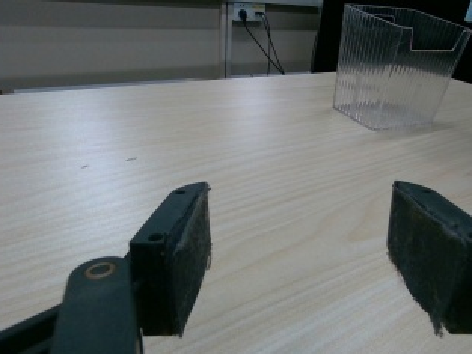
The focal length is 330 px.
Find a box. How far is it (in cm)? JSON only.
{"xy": [395, 64], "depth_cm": 31.4}
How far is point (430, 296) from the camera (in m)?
0.079
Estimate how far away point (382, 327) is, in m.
0.149
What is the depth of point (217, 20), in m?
1.507
